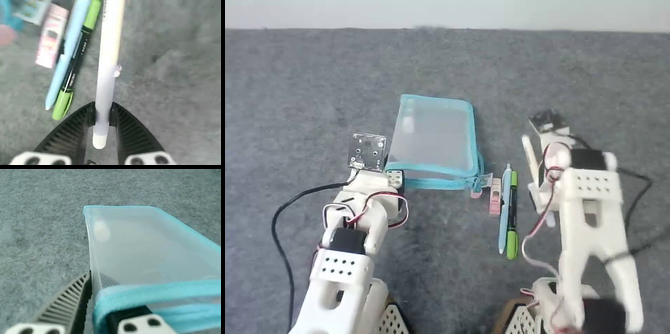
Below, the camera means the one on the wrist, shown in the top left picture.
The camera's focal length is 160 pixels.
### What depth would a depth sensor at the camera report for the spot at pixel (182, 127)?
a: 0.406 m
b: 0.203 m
b

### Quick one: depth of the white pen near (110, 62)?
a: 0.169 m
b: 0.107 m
b

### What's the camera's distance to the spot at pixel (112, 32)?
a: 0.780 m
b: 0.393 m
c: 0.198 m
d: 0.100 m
d

